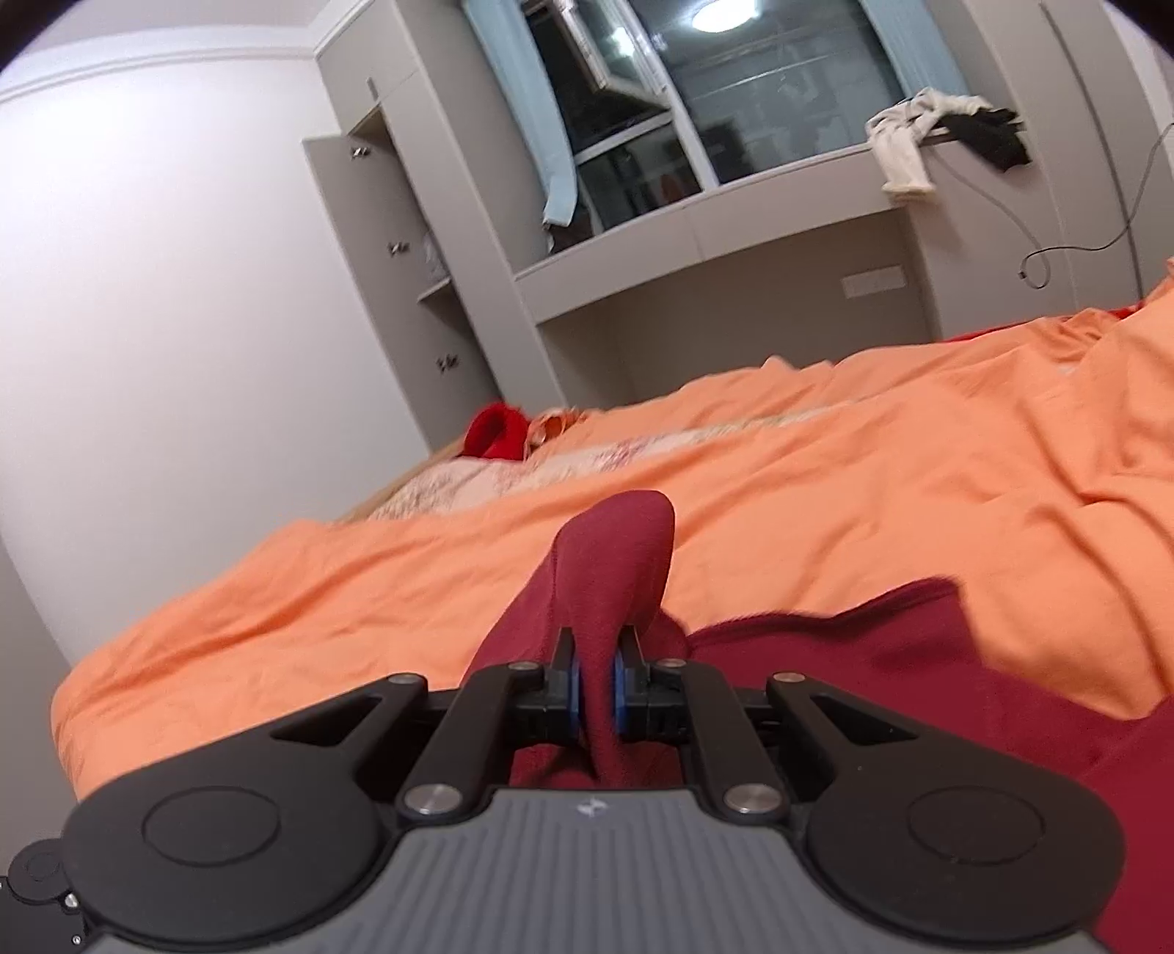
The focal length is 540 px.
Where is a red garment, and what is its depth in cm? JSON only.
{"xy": [499, 428], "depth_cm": 146.1}
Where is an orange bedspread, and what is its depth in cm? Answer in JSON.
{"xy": [1009, 465], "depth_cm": 32.1}
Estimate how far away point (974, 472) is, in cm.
33.3
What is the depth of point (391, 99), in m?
1.704
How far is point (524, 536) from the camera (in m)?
0.596
